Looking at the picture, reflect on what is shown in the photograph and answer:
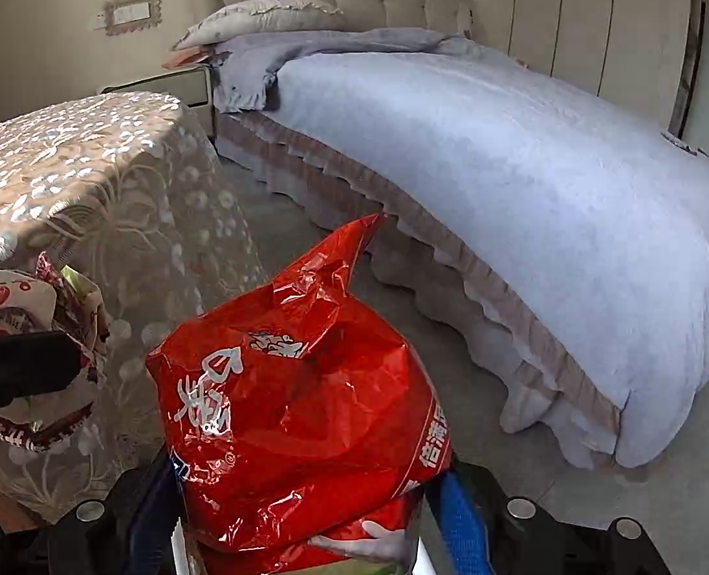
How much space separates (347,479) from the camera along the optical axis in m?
0.076

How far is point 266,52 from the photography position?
113.3cm

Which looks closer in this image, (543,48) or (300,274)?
(300,274)

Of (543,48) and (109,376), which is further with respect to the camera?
(543,48)

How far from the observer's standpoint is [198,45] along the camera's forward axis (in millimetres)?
1384

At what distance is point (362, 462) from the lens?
0.251 feet

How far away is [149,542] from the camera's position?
6.3cm

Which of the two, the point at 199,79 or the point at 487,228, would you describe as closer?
the point at 487,228

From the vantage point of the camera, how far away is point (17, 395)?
7.2 centimetres

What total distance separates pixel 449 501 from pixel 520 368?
1.997ft

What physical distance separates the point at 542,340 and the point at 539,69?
310.3 cm

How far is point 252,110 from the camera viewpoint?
4.019 feet

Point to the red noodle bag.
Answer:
(306, 420)

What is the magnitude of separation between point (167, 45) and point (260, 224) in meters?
1.195

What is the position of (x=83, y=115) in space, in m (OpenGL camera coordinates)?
(-0.352, 0.247, -0.410)

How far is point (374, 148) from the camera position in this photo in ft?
2.787

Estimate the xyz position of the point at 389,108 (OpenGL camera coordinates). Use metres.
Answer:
(0.080, 0.377, -0.779)

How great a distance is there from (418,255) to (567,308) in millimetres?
381
